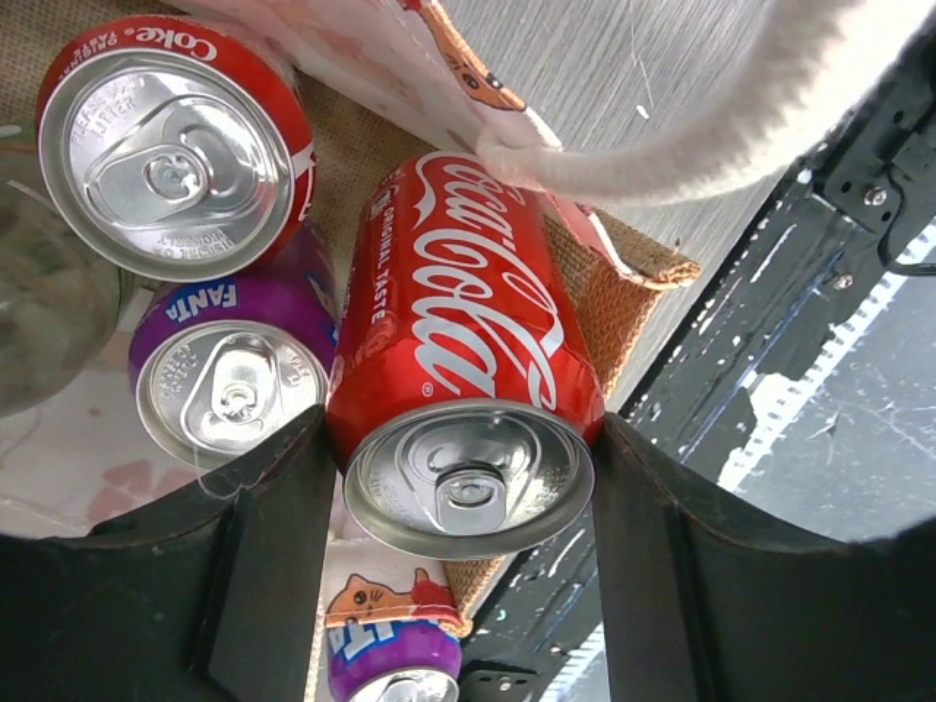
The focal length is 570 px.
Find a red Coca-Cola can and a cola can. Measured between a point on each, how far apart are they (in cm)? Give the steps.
Red Coca-Cola can: pixel (465, 408), depth ≈ 10.8 cm
Cola can: pixel (173, 132), depth ≈ 12.9 cm
Gap in the image plane ≈ 9.0 cm
Depth gap = 12.9 - 10.8 = 2.1 cm
Straight-line distance = sqrt(gap in the image plane^2 + depth gap^2) = sqrt(9.0^2 + 2.1^2) = 9.2 cm
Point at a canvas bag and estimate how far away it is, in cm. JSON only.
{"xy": [398, 88], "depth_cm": 21.4}
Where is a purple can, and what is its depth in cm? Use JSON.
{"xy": [231, 354], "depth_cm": 15.7}
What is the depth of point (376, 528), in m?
0.132
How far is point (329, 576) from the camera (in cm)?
18.4
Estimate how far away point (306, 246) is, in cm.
19.8
